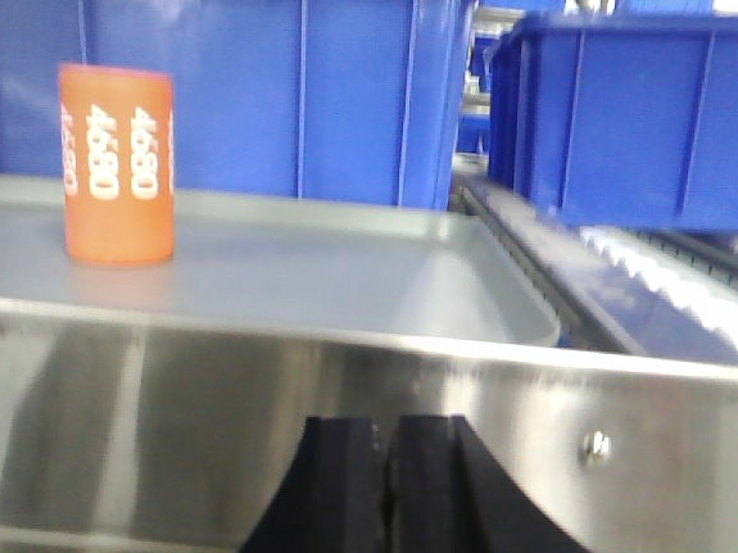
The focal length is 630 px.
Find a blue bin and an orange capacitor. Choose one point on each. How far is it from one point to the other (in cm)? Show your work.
Blue bin: at (320, 99), depth ≈ 40.8 cm
Orange capacitor: at (117, 109), depth ≈ 26.4 cm
Offset across the image ≈ 8.6 cm
Depth offset = 40.8 − 26.4 = 14.4 cm
Distance = √(offset across the image² + depth offset²) = √(8.6² + 14.4²) = 16.8 cm
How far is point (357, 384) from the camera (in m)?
0.19
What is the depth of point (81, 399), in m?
0.20
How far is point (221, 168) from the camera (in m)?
0.42
